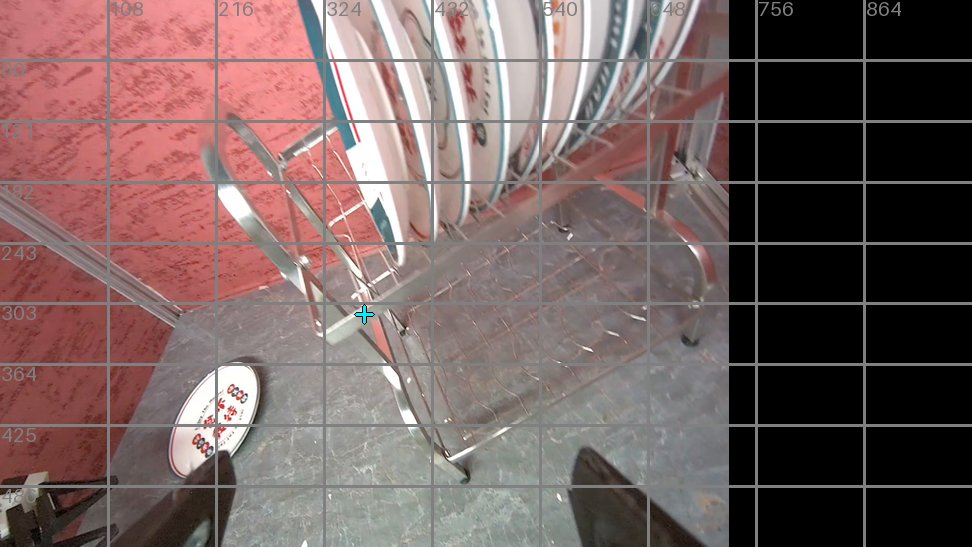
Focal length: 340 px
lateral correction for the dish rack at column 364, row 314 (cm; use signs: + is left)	2.0
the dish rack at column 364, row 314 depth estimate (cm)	19.1
